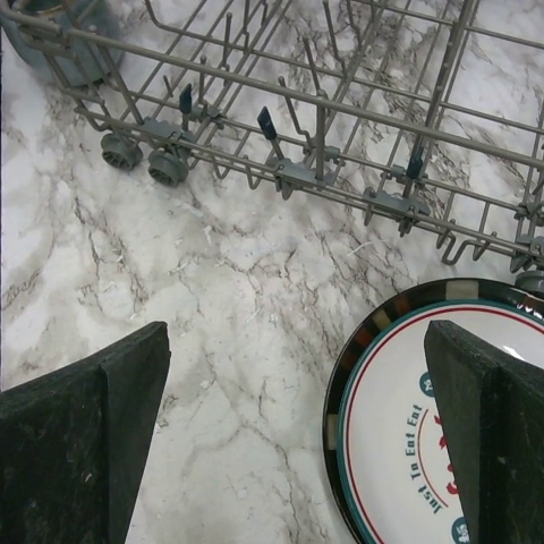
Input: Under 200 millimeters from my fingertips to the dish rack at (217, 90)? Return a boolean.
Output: false
